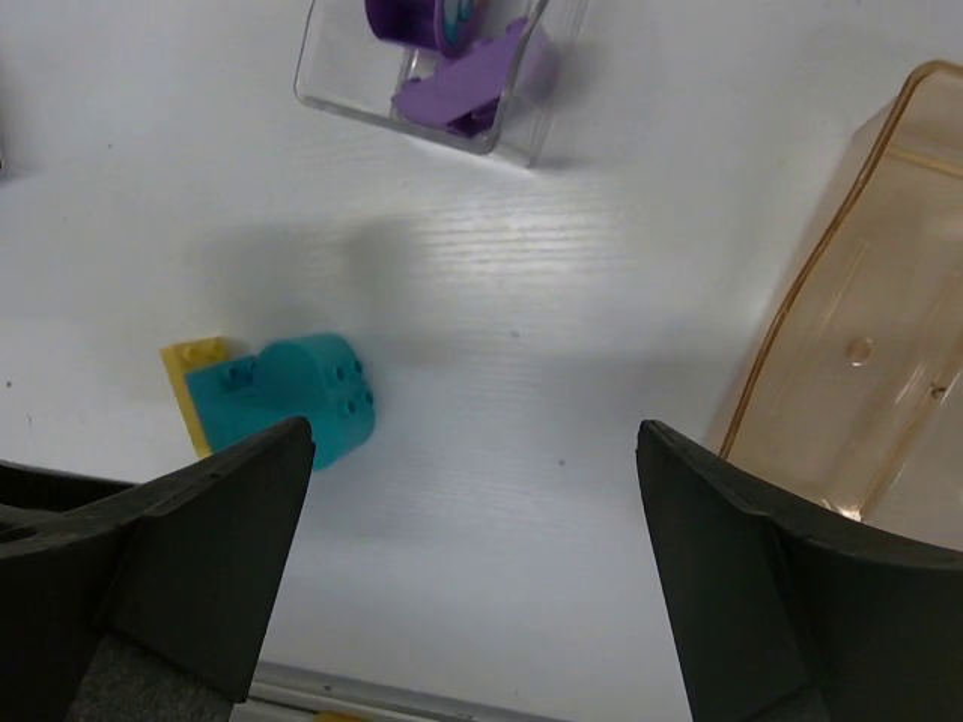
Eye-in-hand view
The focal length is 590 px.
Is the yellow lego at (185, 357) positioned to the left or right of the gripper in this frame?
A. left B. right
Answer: A.
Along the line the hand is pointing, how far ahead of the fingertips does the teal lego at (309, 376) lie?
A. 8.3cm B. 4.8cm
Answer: A.
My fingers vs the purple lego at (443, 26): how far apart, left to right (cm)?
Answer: 1.4cm left
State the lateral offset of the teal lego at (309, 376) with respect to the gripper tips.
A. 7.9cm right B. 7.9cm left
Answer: B.
